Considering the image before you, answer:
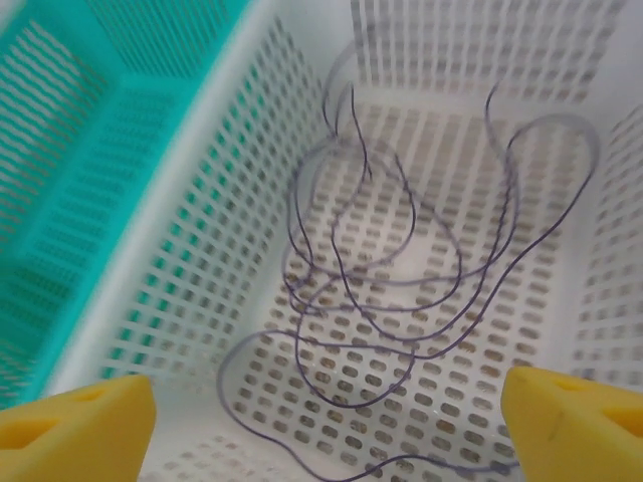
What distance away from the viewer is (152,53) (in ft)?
1.267

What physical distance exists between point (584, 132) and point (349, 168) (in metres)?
0.163

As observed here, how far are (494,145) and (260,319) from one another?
0.209 metres

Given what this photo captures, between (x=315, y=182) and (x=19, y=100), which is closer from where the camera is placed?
(x=315, y=182)

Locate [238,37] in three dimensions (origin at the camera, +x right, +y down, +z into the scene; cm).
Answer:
(-5.4, -13.0, 24.8)

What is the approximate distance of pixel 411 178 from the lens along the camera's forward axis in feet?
0.944

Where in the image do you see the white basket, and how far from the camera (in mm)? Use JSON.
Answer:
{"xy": [226, 206], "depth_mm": 256}

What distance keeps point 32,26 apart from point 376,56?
0.321 metres

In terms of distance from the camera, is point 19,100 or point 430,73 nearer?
point 430,73

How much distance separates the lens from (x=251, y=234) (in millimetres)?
274

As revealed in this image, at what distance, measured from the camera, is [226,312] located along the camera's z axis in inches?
10.41

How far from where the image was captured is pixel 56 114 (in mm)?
389

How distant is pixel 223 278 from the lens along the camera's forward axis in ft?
0.848

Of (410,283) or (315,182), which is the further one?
(315,182)

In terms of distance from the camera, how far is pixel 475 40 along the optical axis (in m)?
0.260

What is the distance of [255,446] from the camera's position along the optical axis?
0.797 feet

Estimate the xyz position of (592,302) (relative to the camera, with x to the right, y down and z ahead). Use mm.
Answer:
(145, 33, 209)

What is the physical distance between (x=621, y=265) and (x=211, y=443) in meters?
0.245

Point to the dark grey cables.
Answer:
[402,282]
